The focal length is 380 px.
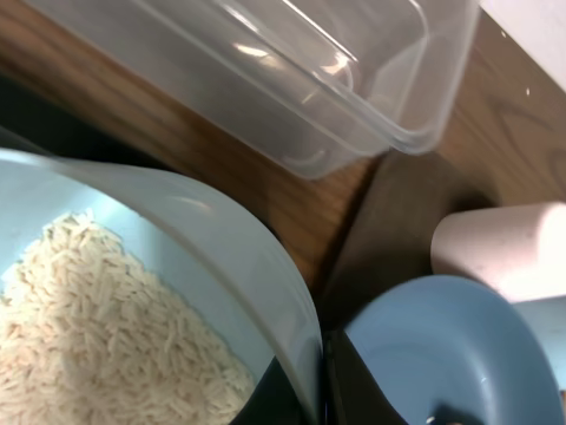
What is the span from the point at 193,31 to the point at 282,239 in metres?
0.123

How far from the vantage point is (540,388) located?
0.790 feet

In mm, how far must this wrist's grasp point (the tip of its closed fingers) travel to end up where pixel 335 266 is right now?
155

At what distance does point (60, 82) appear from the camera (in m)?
0.205

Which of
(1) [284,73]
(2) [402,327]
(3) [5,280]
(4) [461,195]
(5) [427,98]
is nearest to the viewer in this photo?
(3) [5,280]

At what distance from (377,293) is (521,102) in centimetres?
27.8

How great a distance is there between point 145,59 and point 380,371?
22.9 cm

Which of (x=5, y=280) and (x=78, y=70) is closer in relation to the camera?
(x=5, y=280)

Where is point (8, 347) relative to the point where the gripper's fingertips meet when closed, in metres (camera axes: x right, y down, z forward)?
(-0.080, 0.002, 0.013)

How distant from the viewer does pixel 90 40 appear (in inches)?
8.41

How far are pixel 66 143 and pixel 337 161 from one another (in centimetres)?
13.8

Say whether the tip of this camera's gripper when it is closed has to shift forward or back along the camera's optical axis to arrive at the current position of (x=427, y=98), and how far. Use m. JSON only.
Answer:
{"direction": "forward", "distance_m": 0.091}

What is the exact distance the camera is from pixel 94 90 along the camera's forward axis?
0.211m

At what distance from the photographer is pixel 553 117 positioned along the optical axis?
39.7cm

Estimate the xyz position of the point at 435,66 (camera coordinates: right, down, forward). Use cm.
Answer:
(8.2, -7.9, 19.9)

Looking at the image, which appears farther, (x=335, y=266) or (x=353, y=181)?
(x=353, y=181)

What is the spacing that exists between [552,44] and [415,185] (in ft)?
0.844

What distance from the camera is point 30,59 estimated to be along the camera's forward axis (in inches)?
7.93

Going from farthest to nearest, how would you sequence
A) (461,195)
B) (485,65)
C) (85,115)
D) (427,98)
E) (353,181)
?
(485,65) > (461,195) > (353,181) > (85,115) > (427,98)

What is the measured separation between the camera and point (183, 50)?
19.3 centimetres

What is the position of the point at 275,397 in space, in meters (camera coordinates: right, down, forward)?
(-0.001, 0.030, 0.062)

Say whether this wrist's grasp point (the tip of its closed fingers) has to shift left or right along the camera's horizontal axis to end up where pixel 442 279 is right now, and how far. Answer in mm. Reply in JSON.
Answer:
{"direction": "right", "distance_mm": 85}

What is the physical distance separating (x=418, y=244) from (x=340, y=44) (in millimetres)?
162

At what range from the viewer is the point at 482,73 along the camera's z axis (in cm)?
35.8

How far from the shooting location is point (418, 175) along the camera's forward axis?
11.50 inches

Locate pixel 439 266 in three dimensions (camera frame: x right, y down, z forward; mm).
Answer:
(116, 40, 275)

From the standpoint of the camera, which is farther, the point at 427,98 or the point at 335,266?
the point at 335,266
